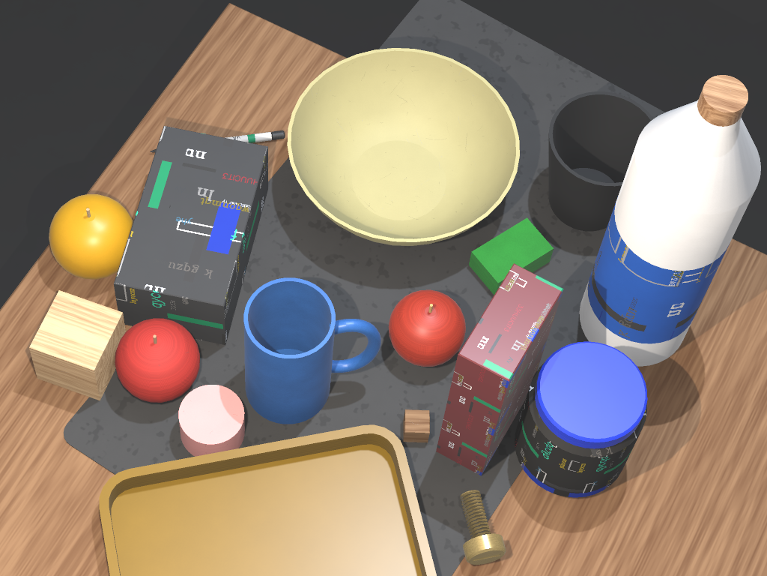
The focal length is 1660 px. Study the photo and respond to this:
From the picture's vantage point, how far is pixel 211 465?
4.102 ft

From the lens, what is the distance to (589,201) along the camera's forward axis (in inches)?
52.66

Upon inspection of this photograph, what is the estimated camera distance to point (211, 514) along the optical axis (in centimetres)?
124.7

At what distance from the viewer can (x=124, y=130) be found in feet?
7.059

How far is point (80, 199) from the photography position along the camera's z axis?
1311mm

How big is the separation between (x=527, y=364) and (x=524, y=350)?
0.172 feet

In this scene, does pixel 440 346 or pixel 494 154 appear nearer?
pixel 440 346

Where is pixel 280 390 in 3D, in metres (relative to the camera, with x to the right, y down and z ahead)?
(-0.077, 0.076, 1.238)

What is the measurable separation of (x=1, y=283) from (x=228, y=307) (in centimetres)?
81.7

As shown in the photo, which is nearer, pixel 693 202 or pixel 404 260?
pixel 693 202

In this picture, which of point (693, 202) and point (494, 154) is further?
point (494, 154)

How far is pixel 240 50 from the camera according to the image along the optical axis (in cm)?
146.3

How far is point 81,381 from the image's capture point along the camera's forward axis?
1.270 m

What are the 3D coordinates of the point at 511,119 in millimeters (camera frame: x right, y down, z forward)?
(106, -138, 1369)

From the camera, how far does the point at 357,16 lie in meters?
2.265

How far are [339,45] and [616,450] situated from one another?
1149 millimetres

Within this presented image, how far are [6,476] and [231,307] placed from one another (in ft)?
0.703
